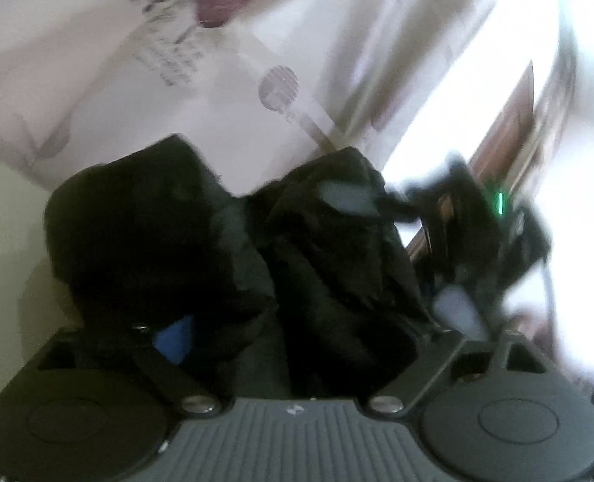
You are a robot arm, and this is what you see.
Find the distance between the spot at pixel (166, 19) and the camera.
10.7 inches

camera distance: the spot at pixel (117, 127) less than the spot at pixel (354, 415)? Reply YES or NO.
NO

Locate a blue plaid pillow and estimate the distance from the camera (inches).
no blue plaid pillow visible

